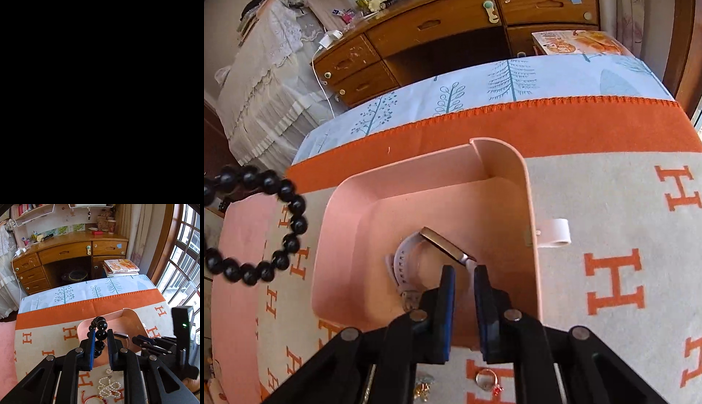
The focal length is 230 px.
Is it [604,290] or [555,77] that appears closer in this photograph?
[604,290]

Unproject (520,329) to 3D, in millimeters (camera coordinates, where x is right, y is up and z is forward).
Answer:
(23, -44, 66)

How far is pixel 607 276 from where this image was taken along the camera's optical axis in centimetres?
12.1

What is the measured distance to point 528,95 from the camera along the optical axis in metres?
0.223

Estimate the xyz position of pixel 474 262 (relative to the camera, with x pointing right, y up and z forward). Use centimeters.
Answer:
(1.5, -4.1, 14.7)

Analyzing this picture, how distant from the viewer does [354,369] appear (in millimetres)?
50

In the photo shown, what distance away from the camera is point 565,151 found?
174 millimetres

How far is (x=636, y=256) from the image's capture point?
0.117 m

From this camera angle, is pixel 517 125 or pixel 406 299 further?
pixel 517 125

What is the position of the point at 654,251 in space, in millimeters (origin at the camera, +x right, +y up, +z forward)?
(148, -35, 111)

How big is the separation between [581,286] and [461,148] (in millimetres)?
128

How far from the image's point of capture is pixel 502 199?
17.5 centimetres

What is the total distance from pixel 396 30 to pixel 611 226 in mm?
894

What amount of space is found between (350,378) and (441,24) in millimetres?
879

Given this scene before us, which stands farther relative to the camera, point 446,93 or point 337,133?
point 337,133

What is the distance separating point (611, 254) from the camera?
0.126 metres

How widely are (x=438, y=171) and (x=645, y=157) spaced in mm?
189

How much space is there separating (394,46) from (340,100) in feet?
1.522

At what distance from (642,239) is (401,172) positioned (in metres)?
0.201

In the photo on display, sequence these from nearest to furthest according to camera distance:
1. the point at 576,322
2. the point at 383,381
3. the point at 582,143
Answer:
1. the point at 383,381
2. the point at 576,322
3. the point at 582,143

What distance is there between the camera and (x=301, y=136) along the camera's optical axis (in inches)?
42.80

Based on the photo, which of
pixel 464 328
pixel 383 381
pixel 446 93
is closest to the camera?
pixel 383 381

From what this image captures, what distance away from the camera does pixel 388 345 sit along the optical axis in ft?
0.194
